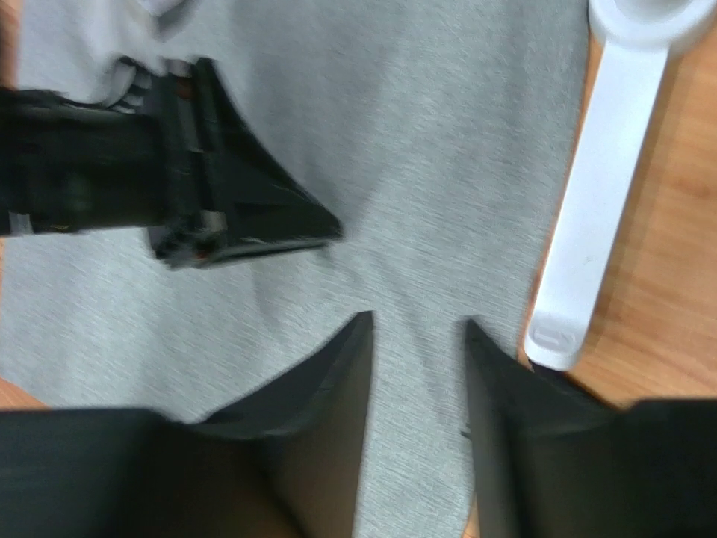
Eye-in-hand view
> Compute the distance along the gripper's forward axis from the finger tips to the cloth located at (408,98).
0.185 meters.
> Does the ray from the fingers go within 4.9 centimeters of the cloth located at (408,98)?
Yes.
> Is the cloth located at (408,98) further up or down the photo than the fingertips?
Up.
